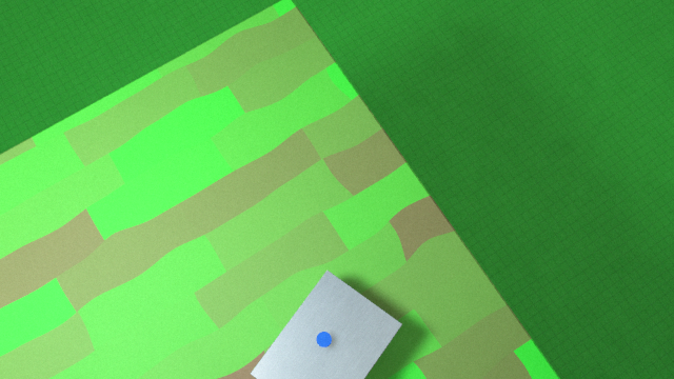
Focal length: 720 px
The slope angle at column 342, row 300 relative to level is 0°.
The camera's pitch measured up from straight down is 18°.
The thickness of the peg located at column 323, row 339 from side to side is 14 mm.
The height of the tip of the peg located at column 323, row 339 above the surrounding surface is 7 mm.
